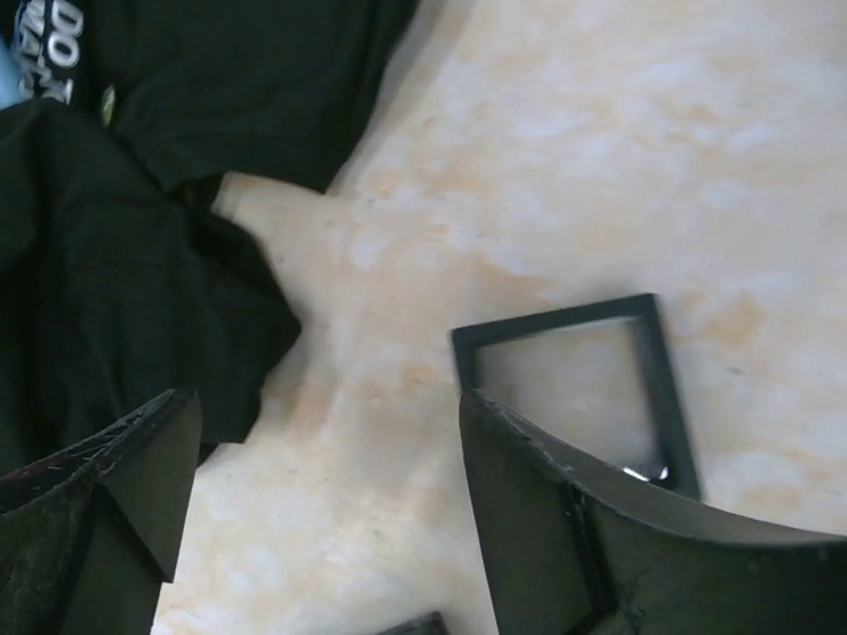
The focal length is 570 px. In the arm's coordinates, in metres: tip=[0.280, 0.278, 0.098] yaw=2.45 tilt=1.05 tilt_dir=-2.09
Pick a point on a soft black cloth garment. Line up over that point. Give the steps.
Soft black cloth garment: pixel (73, 296)
Where the gripper would land: (388, 404)
Error right in the picture: about -0.127 m
Error up in the picture: about 0.044 m
Picture right, in the arm's axes = (cos(yaw), sin(yaw)) = (cos(2.45), sin(2.45)) = (-0.770, 0.638)
Picture up, in the arm's axes = (-sin(yaw), cos(yaw)) = (-0.638, -0.770)
Move = error right * picture right + error up * picture up = -0.127 * (-0.770, 0.638) + 0.044 * (-0.638, -0.770) = (0.070, -0.115) m
Goal = tip + move = (0.280, 0.278) + (0.070, -0.115) = (0.350, 0.163) m
Length of the move = sqrt(0.070^2 + (-0.115)^2) = 0.135 m
Lined up to begin with (within 0.02 m)? 0.135 >= 0.02, so no
